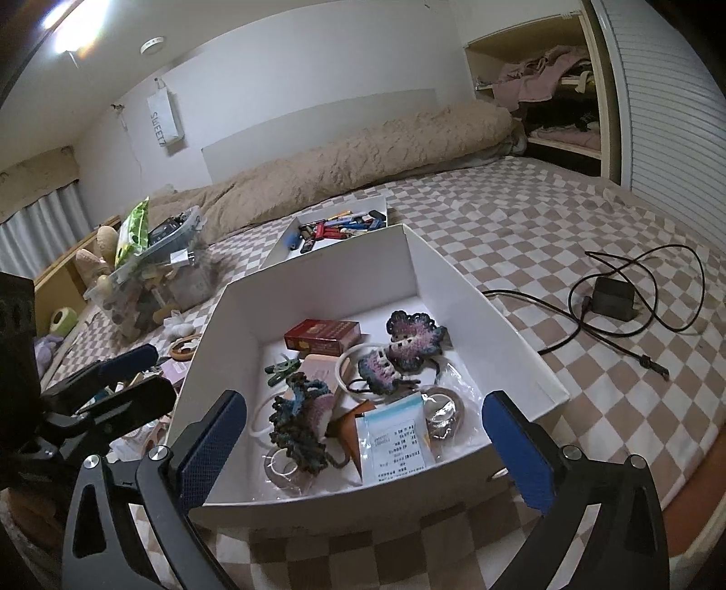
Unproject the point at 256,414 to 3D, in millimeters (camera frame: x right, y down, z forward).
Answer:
(-132, 124, 307)

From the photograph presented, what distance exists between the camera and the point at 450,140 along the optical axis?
2.837 ft

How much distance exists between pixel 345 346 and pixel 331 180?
0.782 metres

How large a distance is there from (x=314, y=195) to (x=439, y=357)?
0.845 meters

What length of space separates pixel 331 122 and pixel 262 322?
112.0 cm

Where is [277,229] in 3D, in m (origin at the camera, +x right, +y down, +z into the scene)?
(-0.288, -0.268, 0.853)

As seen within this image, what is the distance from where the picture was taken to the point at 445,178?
87.7 cm

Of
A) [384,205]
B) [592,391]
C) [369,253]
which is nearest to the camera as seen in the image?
[592,391]

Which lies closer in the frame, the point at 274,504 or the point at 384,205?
the point at 274,504

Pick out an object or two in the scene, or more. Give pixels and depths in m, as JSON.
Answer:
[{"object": "checked bedspread", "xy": [567, 218], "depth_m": 0.485}, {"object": "pale blue sachet", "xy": [395, 447], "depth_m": 0.209}, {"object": "white cardboard box", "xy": [313, 272], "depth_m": 0.376}]

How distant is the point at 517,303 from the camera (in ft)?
1.133

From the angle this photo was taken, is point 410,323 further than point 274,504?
Yes

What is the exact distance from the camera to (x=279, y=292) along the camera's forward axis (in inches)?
14.98

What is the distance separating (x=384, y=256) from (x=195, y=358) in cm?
27.0

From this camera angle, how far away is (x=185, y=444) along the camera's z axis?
0.219 feet

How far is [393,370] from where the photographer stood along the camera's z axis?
28.6cm

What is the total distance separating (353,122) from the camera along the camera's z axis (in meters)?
1.091

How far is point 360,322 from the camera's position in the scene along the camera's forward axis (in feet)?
1.319
